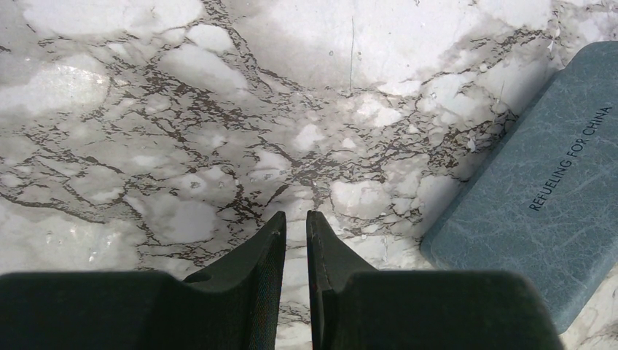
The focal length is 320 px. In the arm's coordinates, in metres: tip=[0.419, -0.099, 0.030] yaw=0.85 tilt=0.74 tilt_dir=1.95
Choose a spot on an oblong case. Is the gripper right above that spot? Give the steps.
Oblong case: at (540, 197)
Going straight down, the gripper lands at: (286, 208)
Error right in the image ≈ 0.113 m
Error up in the image ≈ 0.008 m
Image right, in the arm's axes = (cos(yaw), sin(yaw)) = (cos(0.85), sin(0.85)) = (0.660, 0.751)
Image up, in the arm's axes = (-sin(yaw), cos(yaw)) = (-0.751, 0.660)
Move = error right × image right + error up × image up = 0.113 × (0.660, 0.751) + 0.008 × (-0.751, 0.660) = (0.069, 0.090) m
Target = tip + move = (0.419, -0.099) + (0.069, 0.090) = (0.488, -0.009) m
Length of the move = √(0.069² + 0.090²) = 0.113 m
Lined up (within 0.02 m)? 0.113 ≥ 0.02, so no
